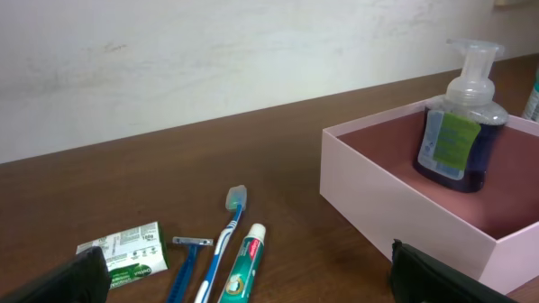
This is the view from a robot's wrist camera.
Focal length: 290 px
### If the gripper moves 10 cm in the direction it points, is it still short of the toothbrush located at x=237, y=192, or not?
yes

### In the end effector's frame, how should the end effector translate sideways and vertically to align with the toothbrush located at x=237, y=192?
left by 1.7 cm and down by 13.5 cm

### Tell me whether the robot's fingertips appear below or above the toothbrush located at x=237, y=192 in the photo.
below

